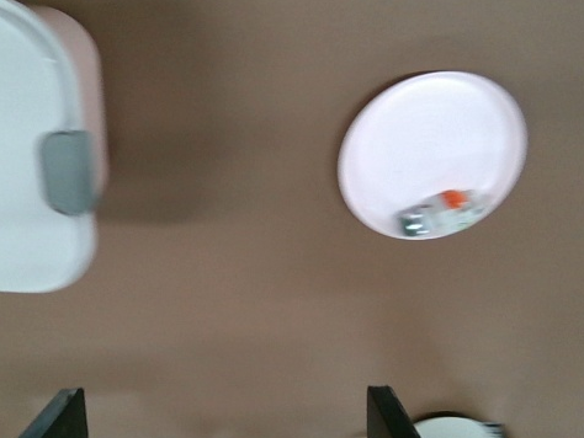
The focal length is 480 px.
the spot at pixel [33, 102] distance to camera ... 0.311 m
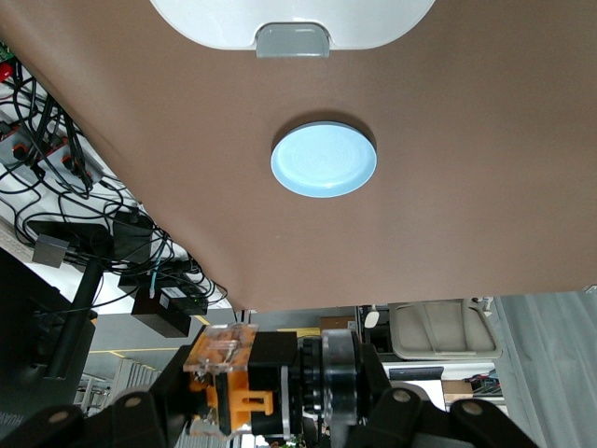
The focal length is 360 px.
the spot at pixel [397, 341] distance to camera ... 1.516 m
